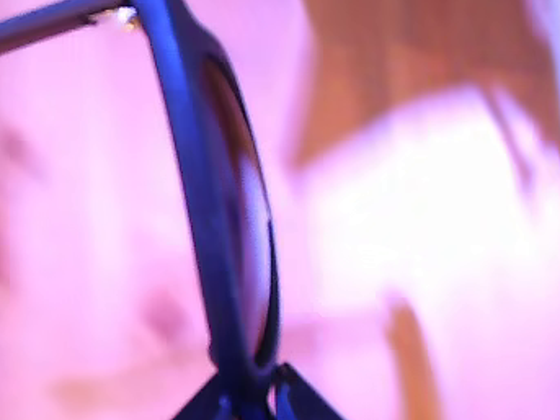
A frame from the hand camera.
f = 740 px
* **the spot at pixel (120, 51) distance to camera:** 0.306 m.
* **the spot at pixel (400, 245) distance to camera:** 0.258 m.
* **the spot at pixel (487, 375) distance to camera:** 0.243 m.
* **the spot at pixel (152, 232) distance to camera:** 0.290 m.
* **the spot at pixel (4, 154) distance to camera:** 0.319 m.
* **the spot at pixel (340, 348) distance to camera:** 0.259 m.
